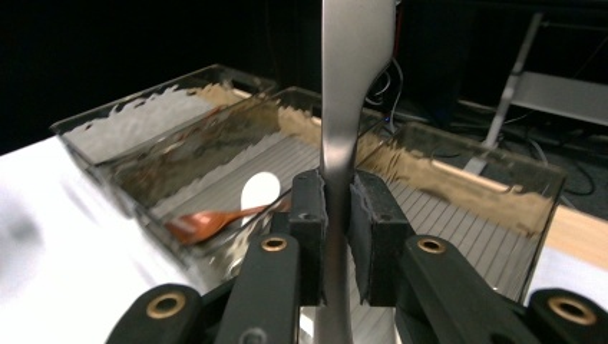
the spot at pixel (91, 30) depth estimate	30.2 in
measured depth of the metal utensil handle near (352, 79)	3.1 in
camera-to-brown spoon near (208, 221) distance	12.7 in
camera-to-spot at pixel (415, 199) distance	14.1 in
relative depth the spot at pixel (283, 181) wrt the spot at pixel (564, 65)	-41.6 in
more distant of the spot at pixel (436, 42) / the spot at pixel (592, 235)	the spot at pixel (436, 42)
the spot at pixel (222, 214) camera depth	13.1 in
